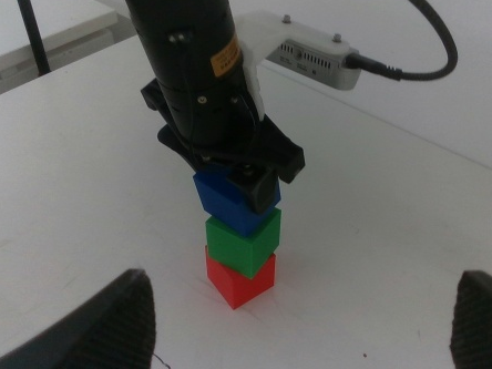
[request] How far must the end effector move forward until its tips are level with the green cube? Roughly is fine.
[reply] 11 inches
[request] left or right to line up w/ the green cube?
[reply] left
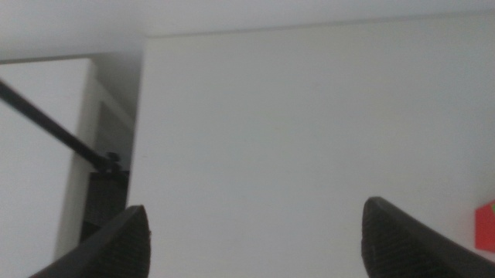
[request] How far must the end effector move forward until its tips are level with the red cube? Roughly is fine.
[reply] 11 inches
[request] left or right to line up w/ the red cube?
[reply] right
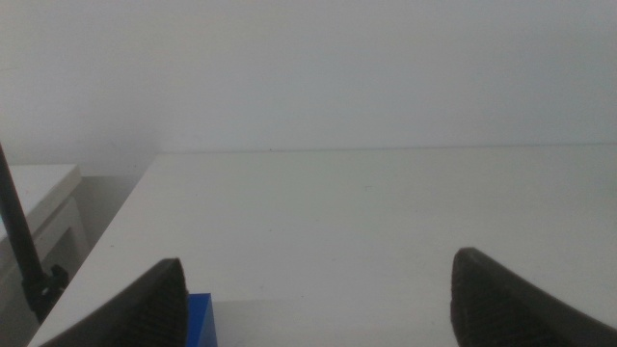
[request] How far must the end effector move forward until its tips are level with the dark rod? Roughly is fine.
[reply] 11 inches
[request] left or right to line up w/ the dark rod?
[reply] left
